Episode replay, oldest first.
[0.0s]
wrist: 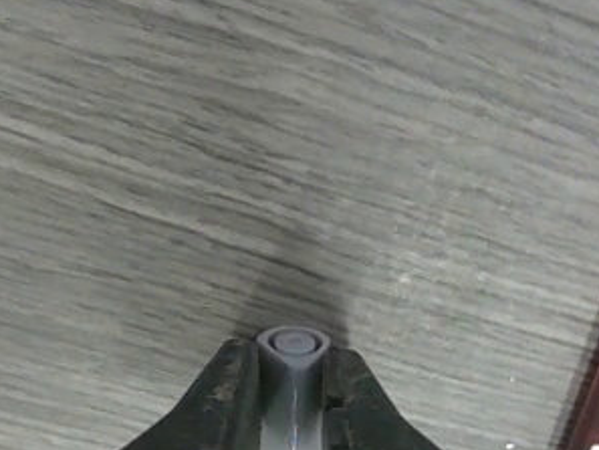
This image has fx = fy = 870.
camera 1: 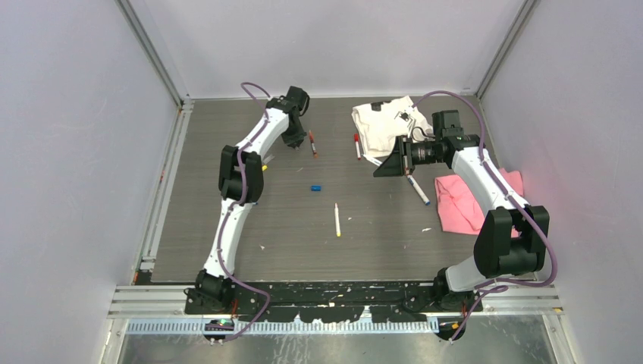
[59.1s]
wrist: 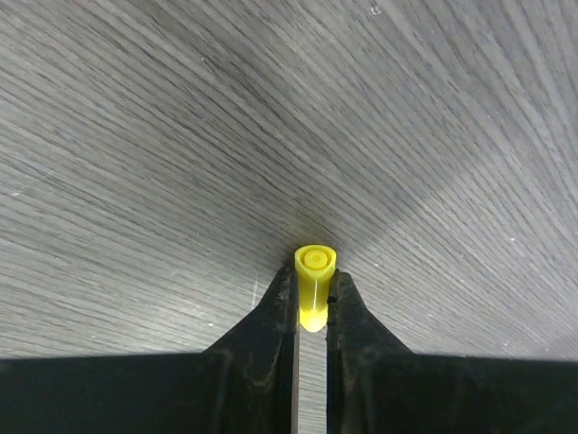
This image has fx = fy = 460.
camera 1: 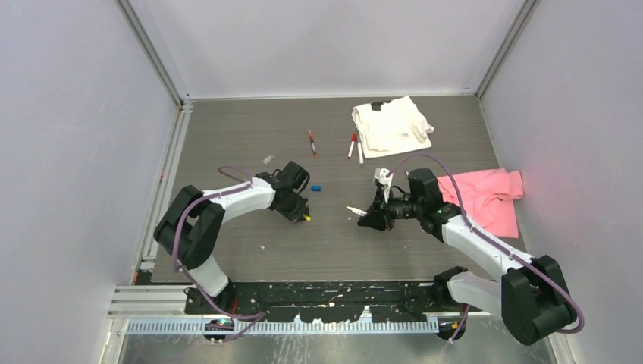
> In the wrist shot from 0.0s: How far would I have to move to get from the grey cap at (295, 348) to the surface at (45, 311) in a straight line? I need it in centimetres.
Estimated: 4.1 centimetres.
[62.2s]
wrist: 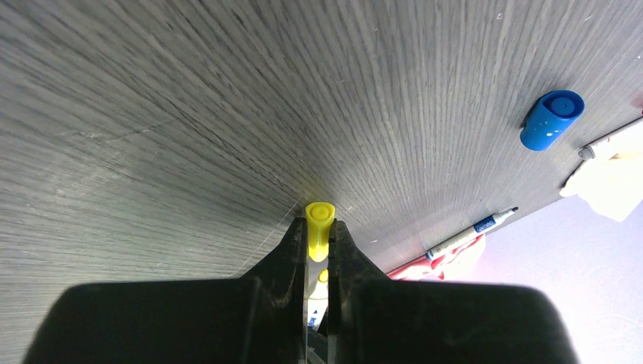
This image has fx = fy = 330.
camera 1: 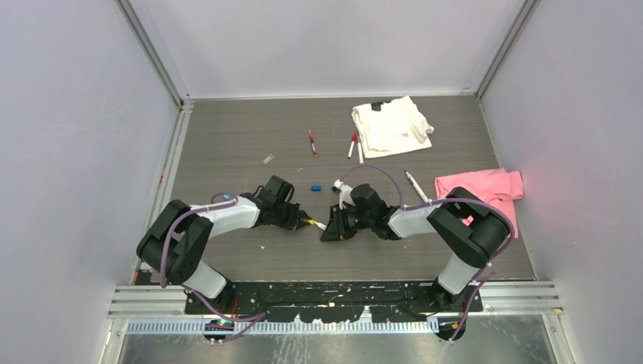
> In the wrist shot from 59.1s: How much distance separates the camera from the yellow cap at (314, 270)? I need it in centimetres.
13.5 centimetres or so.
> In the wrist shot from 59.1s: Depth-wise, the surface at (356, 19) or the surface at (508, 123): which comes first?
I'd say the surface at (356, 19).
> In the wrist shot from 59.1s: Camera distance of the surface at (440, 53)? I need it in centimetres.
The depth is 10.6 centimetres.
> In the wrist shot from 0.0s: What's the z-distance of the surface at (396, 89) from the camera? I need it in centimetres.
About 13.1 centimetres.
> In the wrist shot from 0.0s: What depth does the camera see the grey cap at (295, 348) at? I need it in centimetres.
About 14.1 centimetres from the camera.
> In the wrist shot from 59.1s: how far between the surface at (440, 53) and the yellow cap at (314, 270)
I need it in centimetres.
My estimate is 6.8 centimetres.
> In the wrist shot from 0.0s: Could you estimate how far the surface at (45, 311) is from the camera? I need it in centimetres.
Roughly 14.2 centimetres.
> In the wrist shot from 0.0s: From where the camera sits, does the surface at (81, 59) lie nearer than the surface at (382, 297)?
Yes
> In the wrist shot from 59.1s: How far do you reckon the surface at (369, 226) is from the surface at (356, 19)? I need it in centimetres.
They're about 6.6 centimetres apart.
